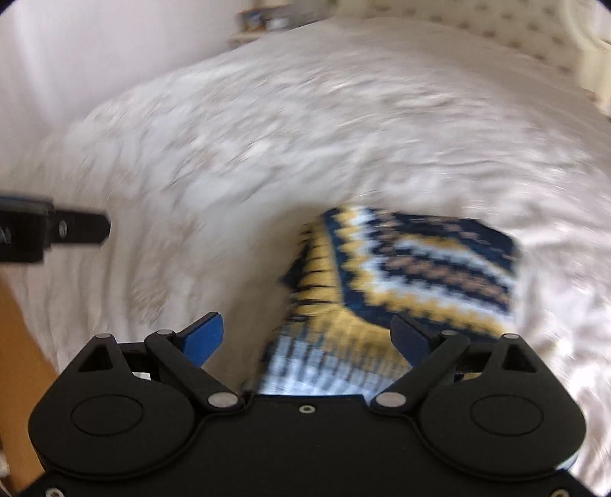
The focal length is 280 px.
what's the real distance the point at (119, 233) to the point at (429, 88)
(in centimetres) 72.0 cm.
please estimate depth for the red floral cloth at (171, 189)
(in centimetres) Red floral cloth not visible.
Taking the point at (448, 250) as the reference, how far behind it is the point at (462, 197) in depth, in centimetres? 9.0 cm.
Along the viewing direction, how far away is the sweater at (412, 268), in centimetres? 22.5 cm.
